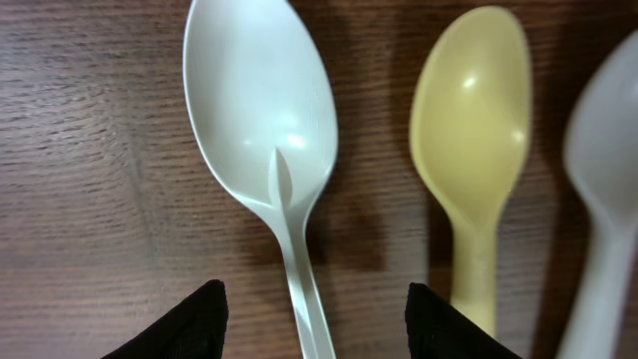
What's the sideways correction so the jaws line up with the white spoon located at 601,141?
It comes to 3.2 inches right.
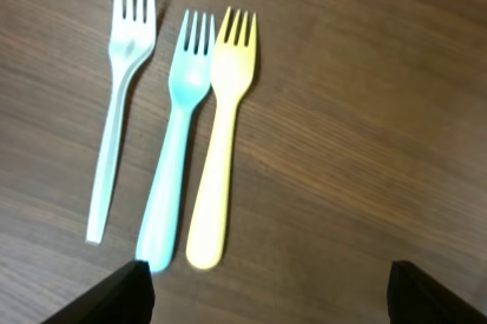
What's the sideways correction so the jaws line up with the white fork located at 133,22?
It comes to 3.3 inches left.
